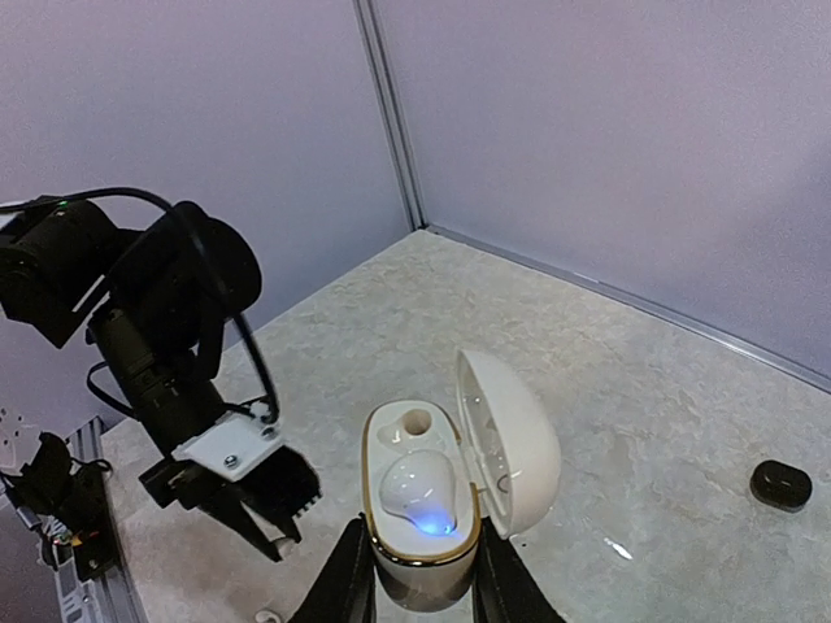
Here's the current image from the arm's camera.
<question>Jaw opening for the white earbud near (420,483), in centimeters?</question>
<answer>about 1.4 centimeters</answer>
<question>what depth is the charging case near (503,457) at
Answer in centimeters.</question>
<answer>about 7.7 centimeters</answer>
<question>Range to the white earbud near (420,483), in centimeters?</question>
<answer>about 7.7 centimeters</answer>
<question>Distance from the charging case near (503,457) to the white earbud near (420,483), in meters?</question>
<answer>about 0.016 meters</answer>
